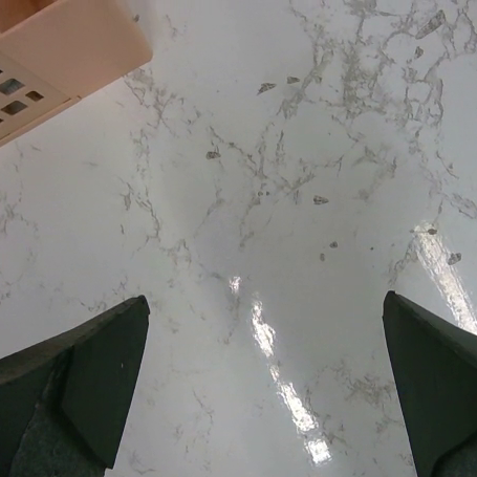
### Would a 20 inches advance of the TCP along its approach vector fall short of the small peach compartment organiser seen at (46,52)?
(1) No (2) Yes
(1)

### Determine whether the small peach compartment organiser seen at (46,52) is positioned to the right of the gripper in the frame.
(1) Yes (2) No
(2)

